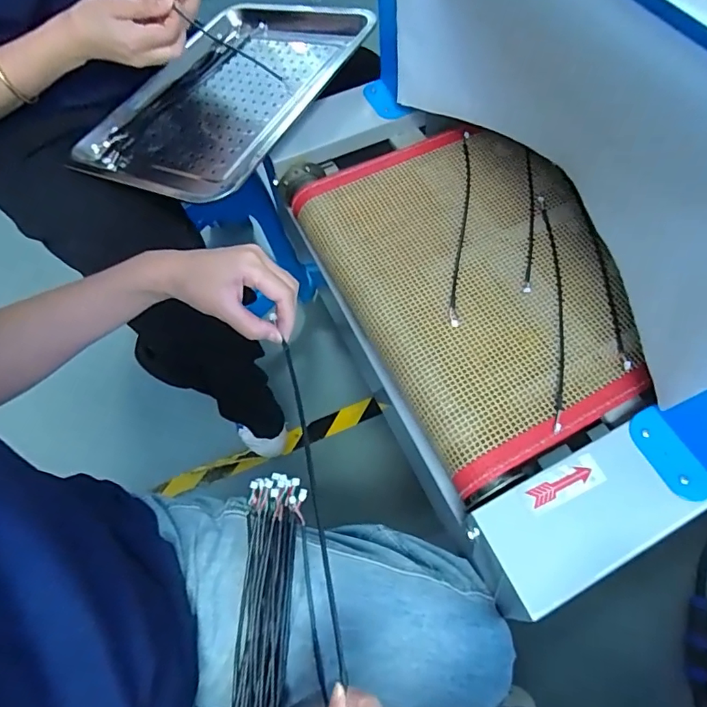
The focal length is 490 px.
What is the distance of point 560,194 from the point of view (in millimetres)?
544

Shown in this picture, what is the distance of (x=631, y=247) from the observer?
0.415 metres

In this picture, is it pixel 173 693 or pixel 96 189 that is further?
pixel 96 189

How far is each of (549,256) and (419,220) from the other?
149mm

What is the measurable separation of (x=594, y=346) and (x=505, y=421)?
0.403 feet

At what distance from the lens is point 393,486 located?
957 mm

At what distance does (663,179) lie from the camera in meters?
0.350

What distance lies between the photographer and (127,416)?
3.554 ft

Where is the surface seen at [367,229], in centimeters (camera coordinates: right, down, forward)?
(1.8, -14.4, 54.6)

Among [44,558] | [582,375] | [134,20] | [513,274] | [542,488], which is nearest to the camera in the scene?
[44,558]

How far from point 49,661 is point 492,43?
0.555 meters

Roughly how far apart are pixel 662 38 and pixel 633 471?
31.6 cm

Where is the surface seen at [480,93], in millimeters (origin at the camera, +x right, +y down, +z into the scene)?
(137, -279, 492)

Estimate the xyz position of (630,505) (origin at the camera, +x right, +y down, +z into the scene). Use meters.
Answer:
(0.222, 0.120, 0.381)

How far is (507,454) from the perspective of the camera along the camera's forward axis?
41.3cm

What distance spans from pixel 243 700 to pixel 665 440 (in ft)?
1.335

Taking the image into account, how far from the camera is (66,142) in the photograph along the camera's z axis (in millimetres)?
652

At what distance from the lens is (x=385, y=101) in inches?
24.20

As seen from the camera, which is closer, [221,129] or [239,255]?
[239,255]

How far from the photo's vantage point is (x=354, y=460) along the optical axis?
1007 millimetres

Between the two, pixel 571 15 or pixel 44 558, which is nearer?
pixel 44 558

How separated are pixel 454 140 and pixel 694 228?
1.100 feet

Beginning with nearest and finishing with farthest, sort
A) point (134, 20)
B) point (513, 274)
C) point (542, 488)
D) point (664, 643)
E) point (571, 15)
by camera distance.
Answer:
point (571, 15)
point (542, 488)
point (513, 274)
point (134, 20)
point (664, 643)
